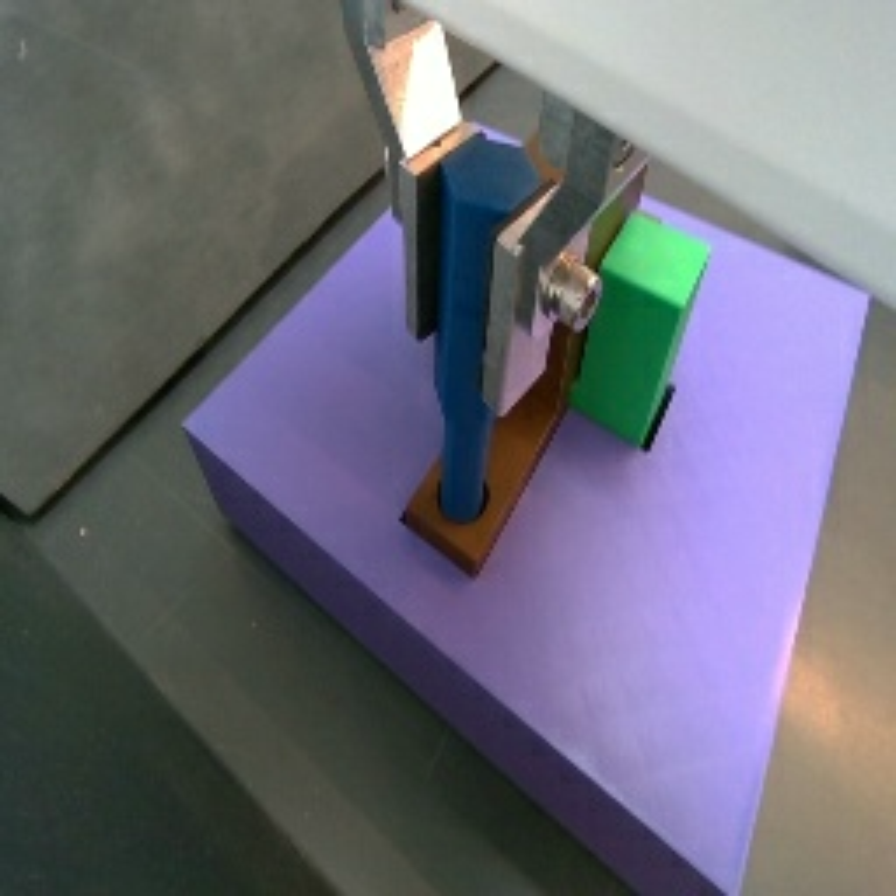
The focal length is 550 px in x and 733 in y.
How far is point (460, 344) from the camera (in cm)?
14.6
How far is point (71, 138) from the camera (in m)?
0.29
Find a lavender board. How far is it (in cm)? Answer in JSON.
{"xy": [624, 645], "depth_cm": 18.0}
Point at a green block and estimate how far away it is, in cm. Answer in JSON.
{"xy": [652, 274], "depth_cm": 18.6}
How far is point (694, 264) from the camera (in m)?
0.19
